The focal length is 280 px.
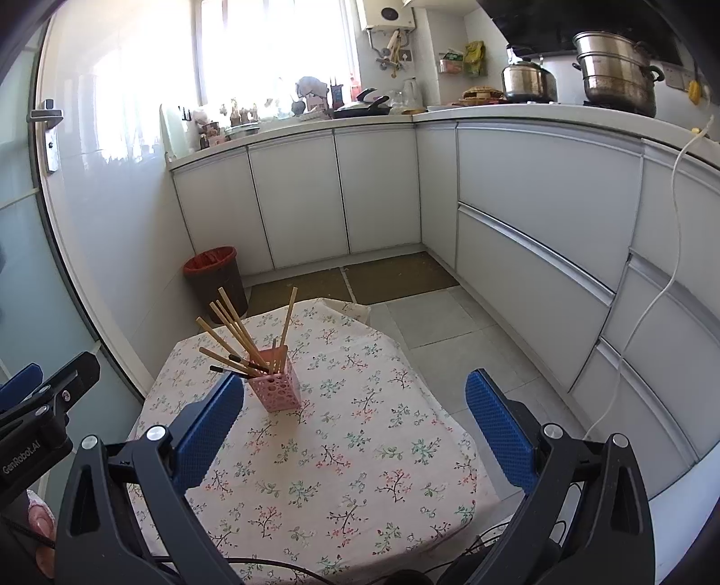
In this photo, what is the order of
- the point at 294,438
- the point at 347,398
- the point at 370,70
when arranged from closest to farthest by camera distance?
the point at 294,438
the point at 347,398
the point at 370,70

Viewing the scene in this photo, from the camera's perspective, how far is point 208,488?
338mm

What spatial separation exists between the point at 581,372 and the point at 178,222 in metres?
1.647

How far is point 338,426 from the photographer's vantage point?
44.5 centimetres

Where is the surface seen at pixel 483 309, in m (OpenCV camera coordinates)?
(0.538, 0.051, 1.082)

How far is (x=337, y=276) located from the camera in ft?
4.778

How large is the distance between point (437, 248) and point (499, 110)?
80.4cm

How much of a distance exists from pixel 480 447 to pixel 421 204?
1173 millimetres

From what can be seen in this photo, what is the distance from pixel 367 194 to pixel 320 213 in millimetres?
253

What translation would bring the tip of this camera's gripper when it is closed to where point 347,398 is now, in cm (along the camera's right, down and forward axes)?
(-1.7, 15.2, 37.0)

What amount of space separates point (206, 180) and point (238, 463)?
1.216 metres

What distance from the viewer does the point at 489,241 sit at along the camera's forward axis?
0.871 meters

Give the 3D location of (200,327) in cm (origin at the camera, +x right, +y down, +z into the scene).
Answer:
(-75.6, 14.4, 119.9)

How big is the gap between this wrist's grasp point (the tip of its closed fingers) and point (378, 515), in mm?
324

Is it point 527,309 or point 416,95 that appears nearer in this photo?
point 527,309

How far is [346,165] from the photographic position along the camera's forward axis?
121.5 centimetres

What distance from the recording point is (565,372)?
23.03 inches

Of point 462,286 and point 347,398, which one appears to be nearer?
point 347,398

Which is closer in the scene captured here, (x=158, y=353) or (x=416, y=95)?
(x=158, y=353)

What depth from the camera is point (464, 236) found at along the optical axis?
1.033 metres

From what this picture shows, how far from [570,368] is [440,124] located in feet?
3.284

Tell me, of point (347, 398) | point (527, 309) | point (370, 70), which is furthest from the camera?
point (370, 70)

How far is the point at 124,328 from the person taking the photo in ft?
2.056

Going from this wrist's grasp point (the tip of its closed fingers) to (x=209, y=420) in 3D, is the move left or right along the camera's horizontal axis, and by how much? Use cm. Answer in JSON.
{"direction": "left", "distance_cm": 5.3}

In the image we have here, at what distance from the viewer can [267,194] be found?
1.210 meters

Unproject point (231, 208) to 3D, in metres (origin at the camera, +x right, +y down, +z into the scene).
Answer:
(-0.600, -0.433, 1.204)

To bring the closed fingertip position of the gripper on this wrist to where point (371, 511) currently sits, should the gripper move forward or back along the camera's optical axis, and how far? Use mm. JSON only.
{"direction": "forward", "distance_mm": 180}
